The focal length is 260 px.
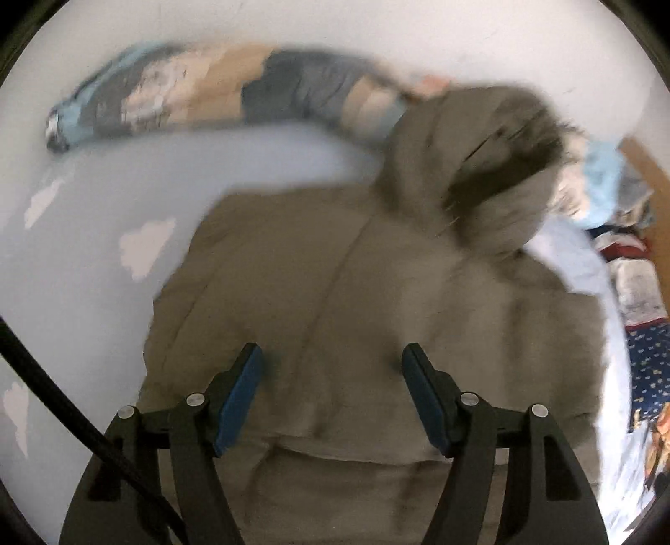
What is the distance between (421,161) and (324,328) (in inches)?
7.88

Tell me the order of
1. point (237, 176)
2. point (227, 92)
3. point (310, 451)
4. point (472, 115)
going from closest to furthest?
point (310, 451)
point (472, 115)
point (237, 176)
point (227, 92)

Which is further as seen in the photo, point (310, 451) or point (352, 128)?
point (352, 128)

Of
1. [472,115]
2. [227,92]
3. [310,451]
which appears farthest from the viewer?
[227,92]

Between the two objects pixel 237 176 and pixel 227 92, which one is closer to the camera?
pixel 237 176

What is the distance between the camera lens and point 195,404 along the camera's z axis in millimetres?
69

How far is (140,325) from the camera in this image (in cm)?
17.7

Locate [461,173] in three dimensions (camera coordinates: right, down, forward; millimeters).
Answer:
(135, -111, 229)

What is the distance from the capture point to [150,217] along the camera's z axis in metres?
0.241

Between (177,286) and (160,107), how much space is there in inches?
17.97

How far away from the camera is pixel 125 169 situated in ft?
0.937

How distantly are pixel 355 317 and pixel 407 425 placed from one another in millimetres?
64

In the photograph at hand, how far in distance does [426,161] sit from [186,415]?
27.1cm

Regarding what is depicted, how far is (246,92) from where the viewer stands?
0.348m

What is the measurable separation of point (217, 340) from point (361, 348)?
7.6cm

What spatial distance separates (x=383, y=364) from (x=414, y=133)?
23.0 cm

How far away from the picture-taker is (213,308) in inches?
5.26

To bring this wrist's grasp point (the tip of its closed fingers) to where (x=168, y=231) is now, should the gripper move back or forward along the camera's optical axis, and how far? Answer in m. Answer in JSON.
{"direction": "forward", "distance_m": 0.104}

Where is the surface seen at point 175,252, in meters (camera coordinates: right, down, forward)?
(-0.156, -0.027, 0.222)

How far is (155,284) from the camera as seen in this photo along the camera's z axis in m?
0.200

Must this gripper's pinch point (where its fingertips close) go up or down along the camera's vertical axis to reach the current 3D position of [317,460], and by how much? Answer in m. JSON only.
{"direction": "down", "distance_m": 0.054}

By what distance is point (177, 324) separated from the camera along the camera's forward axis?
0.128 m

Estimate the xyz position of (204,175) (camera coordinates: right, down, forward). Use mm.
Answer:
(-169, -136, 290)

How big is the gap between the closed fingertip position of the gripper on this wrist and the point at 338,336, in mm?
6

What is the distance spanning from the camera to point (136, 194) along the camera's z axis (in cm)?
25.9

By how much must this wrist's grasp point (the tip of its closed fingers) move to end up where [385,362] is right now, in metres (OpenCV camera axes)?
(0.028, 0.007, -0.005)

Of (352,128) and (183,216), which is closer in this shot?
(183,216)
